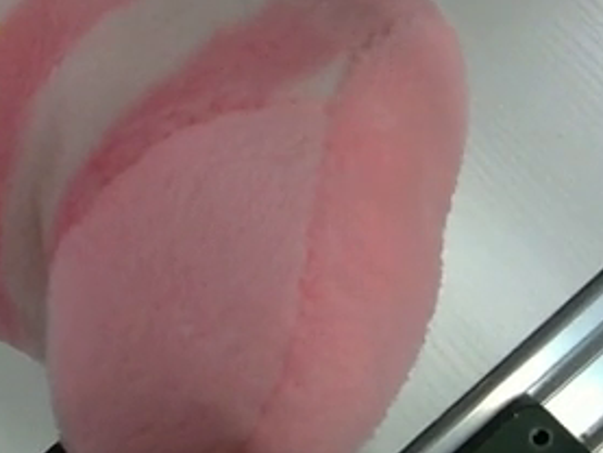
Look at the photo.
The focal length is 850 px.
- Checking: how far is the spot at pixel (575, 70) from my camera right now?
- The distance from the camera to the spot at pixel (575, 70) is 35.5 centimetres.
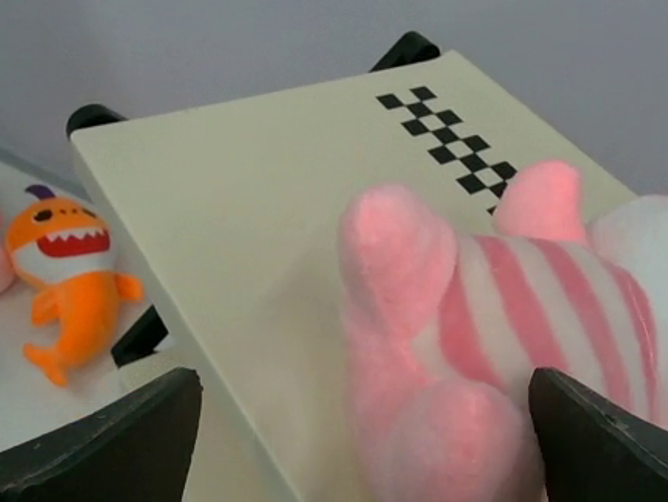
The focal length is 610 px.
- Checking: how far is the spot at pixel (438, 89) from my camera right now?
- The distance from the camera to the spot at pixel (438, 89) is 36.7 centimetres.
